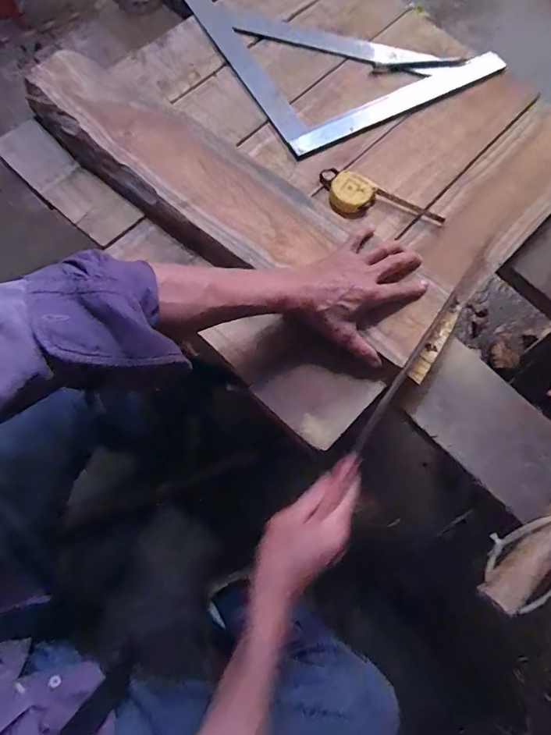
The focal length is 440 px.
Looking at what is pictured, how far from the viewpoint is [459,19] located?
1.50 meters

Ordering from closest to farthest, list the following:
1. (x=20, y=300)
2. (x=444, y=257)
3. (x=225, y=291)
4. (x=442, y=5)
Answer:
1. (x=20, y=300)
2. (x=225, y=291)
3. (x=444, y=257)
4. (x=442, y=5)

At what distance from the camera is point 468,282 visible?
23.53 inches

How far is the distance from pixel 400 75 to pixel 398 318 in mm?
443

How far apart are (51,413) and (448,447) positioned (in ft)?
1.61

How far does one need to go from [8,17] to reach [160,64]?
1.02 meters

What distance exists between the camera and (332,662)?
19.79 inches

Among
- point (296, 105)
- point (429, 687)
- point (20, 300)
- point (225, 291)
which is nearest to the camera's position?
point (20, 300)

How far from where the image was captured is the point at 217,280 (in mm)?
429

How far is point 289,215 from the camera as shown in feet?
1.90

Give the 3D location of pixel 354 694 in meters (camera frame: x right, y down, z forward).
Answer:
(0.082, 0.338, 0.453)

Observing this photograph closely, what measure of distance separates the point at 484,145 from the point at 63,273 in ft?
2.14

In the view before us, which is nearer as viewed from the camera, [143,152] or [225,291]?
[225,291]

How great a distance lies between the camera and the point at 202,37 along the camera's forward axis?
0.71m

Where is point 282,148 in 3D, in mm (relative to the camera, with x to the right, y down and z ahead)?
(11, -326, 655)

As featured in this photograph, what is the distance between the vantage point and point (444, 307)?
0.55 metres

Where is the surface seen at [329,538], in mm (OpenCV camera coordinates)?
(53, 168, 430)

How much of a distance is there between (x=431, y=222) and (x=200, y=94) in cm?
40.6

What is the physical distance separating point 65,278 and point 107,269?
0.03 m

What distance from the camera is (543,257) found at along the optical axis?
666mm

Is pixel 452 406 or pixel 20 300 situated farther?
pixel 452 406

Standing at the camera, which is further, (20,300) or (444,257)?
(444,257)

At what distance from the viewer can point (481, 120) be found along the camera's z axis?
691 mm
